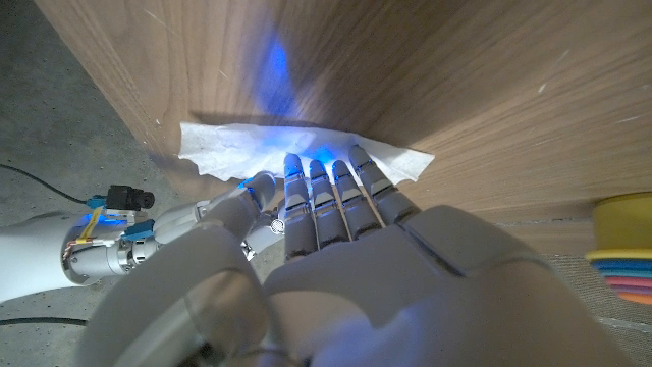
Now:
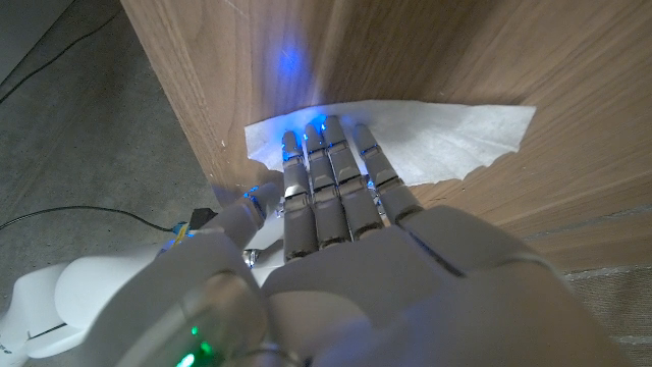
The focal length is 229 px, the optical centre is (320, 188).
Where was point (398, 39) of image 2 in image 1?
[330, 93]
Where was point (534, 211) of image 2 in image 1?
hidden
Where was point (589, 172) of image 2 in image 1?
[470, 200]
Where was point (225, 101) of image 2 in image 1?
[159, 92]
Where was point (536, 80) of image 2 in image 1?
[435, 143]
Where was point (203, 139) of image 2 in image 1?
[134, 113]
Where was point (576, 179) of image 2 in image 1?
[462, 202]
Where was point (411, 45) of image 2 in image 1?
[340, 99]
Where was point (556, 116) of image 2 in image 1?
[449, 166]
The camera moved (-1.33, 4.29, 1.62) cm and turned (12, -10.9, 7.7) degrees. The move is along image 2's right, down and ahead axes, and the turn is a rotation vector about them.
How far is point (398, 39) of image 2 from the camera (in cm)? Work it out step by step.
In image 1: (330, 93)
Lens distortion: small, but non-square pixels can throw off triangulation
Estimated depth ≈ 10.8 cm
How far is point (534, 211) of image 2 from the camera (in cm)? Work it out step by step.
In image 1: hidden, so can't triangulate
Estimated depth ≈ 23.6 cm
